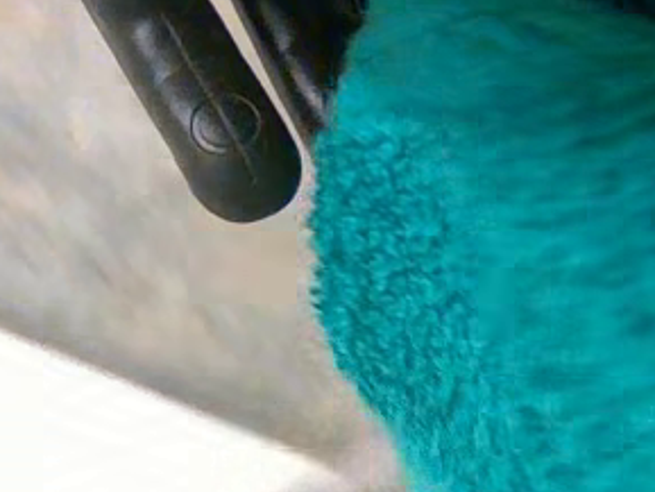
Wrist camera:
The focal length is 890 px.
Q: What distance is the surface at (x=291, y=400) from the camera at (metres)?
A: The camera is 0.560 m from the surface at (x=291, y=400).
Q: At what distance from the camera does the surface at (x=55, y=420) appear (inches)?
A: Around 20.5 in.
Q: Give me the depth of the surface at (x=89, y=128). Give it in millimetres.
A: The depth is 532 mm.
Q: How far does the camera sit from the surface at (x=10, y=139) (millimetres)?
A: It's 537 mm away.
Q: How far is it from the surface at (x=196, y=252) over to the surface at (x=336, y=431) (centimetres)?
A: ~13.9 cm
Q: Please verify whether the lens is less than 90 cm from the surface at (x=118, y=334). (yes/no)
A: yes
